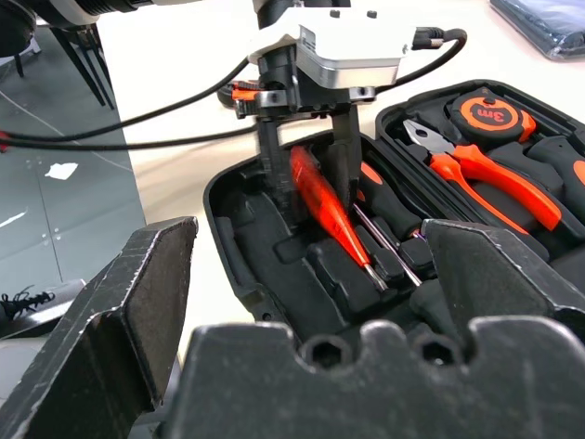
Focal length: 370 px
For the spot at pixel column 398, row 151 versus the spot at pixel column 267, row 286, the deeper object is the spot at pixel column 398, row 151.
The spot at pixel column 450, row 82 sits 357 mm from the camera.
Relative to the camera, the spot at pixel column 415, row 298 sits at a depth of 209 mm.
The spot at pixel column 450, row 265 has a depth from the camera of 89 mm.
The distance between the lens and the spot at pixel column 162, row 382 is 68 mm.
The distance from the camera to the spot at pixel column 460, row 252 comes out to 84 mm.
